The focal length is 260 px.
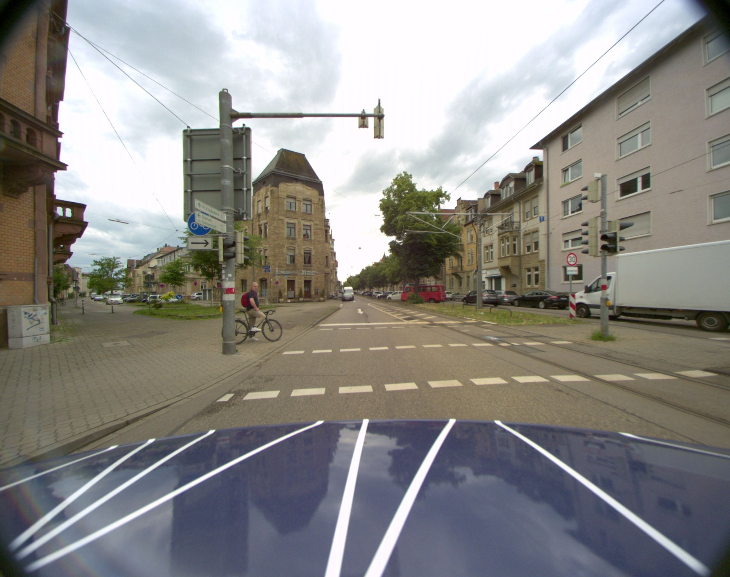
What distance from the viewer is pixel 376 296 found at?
5573 centimetres

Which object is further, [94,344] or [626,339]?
[626,339]

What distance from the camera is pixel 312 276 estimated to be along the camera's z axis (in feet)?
116

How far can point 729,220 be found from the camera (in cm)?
1362

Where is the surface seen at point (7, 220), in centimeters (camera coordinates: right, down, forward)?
(-894, -175, 638)

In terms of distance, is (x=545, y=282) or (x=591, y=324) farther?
(x=545, y=282)

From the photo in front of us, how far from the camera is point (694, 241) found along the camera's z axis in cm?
1433

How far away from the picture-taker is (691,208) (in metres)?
14.5

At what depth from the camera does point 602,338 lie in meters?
6.98

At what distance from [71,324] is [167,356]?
1163 cm

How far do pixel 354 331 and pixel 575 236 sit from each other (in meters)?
22.5

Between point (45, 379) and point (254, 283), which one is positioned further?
point (254, 283)

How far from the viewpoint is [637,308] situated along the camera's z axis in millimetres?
10411

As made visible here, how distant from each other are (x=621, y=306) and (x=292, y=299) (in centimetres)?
3129

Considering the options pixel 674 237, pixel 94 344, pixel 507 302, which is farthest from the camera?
pixel 507 302

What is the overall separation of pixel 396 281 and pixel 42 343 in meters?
30.5

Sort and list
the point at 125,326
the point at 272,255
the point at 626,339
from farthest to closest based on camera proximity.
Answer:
the point at 272,255 → the point at 125,326 → the point at 626,339

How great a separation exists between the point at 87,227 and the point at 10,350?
853 centimetres

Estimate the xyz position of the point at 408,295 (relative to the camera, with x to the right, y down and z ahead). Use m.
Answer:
(4.50, 0.49, 27.26)

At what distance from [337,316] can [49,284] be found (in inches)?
455

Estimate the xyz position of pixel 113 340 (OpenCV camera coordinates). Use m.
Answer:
(-7.95, 1.54, 8.06)

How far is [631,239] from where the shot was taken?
17.6m

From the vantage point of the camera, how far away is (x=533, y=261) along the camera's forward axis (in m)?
26.3
